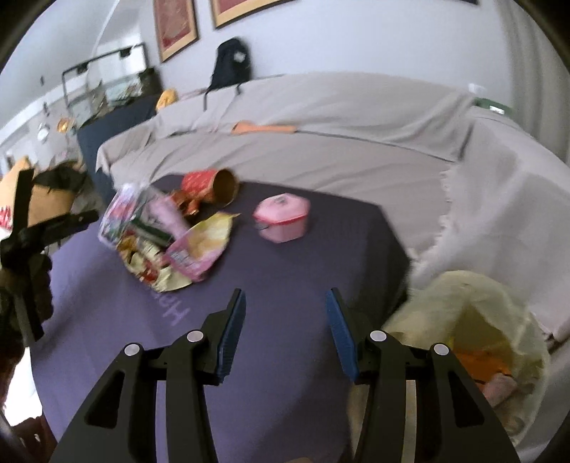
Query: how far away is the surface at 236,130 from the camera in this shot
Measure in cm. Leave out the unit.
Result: 106.4
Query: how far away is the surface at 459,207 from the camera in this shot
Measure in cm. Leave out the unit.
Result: 34.3
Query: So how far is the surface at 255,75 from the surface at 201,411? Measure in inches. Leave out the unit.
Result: 59.7
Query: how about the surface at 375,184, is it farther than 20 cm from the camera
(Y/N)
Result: Y
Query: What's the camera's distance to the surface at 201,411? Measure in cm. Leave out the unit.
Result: 4.4
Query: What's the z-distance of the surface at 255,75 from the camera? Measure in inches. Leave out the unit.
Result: 43.2
